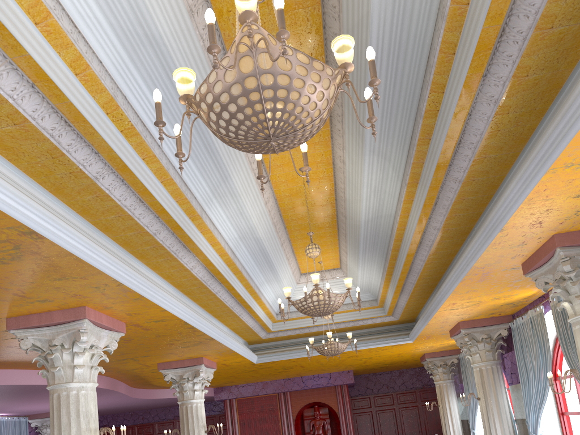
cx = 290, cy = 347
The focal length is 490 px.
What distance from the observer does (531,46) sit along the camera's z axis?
127 inches

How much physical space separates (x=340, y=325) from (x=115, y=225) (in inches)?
298

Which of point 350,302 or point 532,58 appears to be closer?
point 532,58

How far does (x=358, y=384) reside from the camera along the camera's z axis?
1904cm

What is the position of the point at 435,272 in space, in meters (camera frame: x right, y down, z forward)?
(2.45, -1.28, 8.19)

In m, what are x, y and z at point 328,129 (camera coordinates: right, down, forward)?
(0.46, -2.61, 5.80)

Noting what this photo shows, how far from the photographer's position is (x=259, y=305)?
10.1m

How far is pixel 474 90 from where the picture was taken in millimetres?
3768

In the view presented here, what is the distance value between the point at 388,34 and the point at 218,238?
3.44 metres

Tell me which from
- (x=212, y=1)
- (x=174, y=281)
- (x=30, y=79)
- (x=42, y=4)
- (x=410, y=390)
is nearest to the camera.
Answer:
(x=42, y=4)

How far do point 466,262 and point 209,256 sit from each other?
3393mm

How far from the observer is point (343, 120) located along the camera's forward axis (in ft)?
17.4

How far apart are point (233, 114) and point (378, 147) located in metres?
3.61

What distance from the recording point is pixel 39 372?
6.06 meters

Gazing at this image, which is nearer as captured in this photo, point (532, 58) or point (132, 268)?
point (532, 58)

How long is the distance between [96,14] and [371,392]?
1677 cm

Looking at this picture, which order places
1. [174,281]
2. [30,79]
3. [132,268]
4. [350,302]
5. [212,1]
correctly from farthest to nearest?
[350,302] > [174,281] > [132,268] > [212,1] > [30,79]

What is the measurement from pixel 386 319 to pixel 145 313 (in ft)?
22.5

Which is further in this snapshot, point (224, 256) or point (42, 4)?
point (224, 256)

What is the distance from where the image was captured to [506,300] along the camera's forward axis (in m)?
8.47

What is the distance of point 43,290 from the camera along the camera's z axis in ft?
16.9

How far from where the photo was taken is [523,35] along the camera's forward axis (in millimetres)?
3145

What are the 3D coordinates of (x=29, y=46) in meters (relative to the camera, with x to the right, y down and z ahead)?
(-1.57, -1.82, 2.93)
